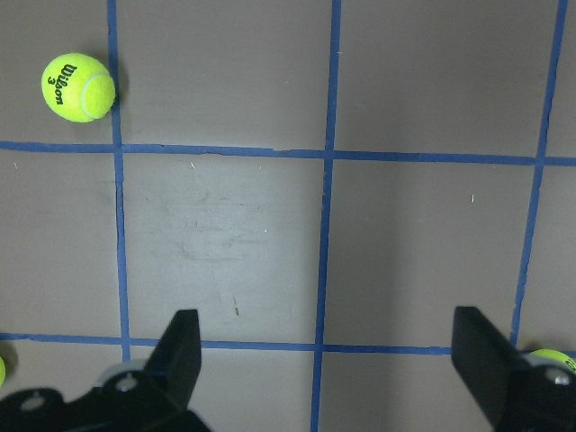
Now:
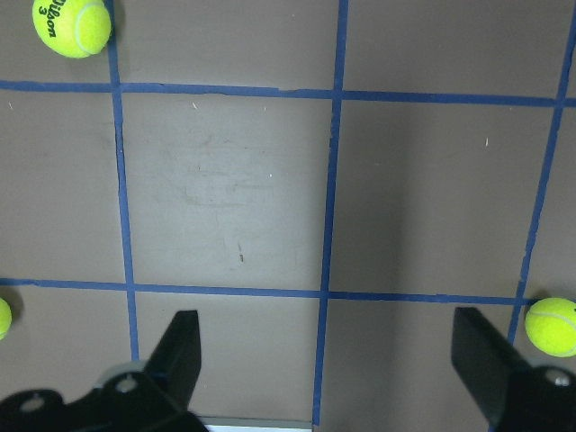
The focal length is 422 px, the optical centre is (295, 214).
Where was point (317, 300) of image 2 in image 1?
[311, 353]
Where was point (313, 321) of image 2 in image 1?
[308, 375]
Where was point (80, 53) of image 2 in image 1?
[85, 118]
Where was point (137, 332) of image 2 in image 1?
hidden
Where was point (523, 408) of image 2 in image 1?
on the gripper
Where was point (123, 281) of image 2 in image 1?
[119, 335]
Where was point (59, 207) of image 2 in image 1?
[58, 262]
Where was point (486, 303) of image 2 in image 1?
hidden
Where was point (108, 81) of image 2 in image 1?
[110, 142]
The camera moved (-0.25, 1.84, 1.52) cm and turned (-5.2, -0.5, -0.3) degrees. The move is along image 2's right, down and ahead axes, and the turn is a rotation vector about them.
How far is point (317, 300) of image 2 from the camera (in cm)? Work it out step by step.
In image 1: (311, 353)
Lens distortion: small
Corrected for the turn = (311, 353) rotated by (5.2, 0.5, 0.3) degrees = (314, 312)
Disparity in y = 312 − 300 = 12 px
Pixels from centre = 312 − 214 = 98 px
Depth = (focal length × move down − pixels from centre × move ahead) / disparity = (422 × 1.84 − 98 × 1.52) / 12 = (776.48 − 148.96) / 12 = 627.52 / 12 = 52.3 cm
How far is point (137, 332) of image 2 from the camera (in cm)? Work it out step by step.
In image 1: hidden, so can't triangulate
Depth ≈ 53.6 cm
